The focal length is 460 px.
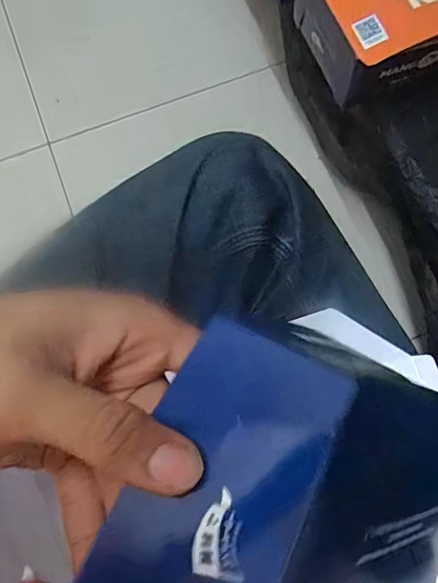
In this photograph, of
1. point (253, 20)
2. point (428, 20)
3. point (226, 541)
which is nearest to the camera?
point (226, 541)

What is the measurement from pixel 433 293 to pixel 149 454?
34.3 centimetres

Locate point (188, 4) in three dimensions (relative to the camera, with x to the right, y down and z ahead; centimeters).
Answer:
(-4.8, -49.1, 82.8)

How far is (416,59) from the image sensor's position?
0.36 meters

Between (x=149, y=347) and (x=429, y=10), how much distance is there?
1.126 feet

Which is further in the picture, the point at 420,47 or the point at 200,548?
the point at 420,47

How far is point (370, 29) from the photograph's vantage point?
348mm

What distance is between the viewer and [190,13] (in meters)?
0.83

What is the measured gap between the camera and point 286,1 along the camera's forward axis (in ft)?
1.43

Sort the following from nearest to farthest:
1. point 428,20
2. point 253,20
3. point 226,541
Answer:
point 226,541 < point 428,20 < point 253,20

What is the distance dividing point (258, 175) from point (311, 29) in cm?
14.8

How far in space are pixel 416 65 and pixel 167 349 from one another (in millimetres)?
338

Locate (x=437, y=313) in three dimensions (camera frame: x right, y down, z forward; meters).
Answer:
(0.196, 0.019, 0.397)

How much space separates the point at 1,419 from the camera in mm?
136

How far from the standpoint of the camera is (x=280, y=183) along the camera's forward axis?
375 millimetres

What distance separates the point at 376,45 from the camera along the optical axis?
13.51 inches

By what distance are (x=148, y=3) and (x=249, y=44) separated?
0.691 feet

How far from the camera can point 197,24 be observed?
0.85 meters

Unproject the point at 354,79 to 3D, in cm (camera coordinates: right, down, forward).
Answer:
(10.8, -16.7, 36.5)

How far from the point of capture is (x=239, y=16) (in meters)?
0.79

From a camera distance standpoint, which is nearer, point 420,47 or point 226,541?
point 226,541

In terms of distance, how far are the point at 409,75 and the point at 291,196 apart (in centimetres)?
14.6
